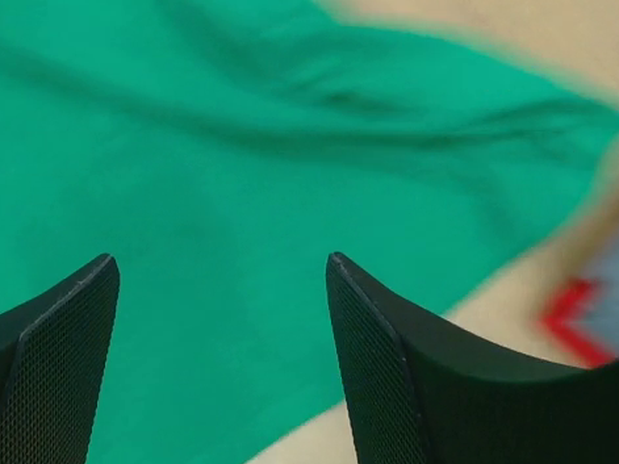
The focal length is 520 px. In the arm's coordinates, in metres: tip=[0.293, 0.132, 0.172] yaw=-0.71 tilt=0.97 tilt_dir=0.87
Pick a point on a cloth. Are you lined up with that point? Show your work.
Cloth: pixel (68, 72)
Where the gripper would land, going straight down: (230, 257)
Error right in the image ≈ -0.099 m
Error up in the image ≈ 0.114 m
Image right, in the arm's axes = (cos(yaw), sin(yaw)) = (cos(-0.71), sin(-0.71)) = (0.758, -0.652)
Image up, in the arm's axes = (-sin(yaw), cos(yaw)) = (0.652, 0.758)
Move = error right × image right + error up × image up = -0.099 × (0.758, -0.652) + 0.114 × (0.652, 0.758) = (-0.001, 0.151) m
Target = tip + move = (0.293, 0.132) + (-0.001, 0.151) = (0.292, 0.283) m
Length of the move = √((-0.001)² + 0.151²) = 0.151 m
Lined up (within 0.02 m)? 0.151 ≥ 0.02, so no
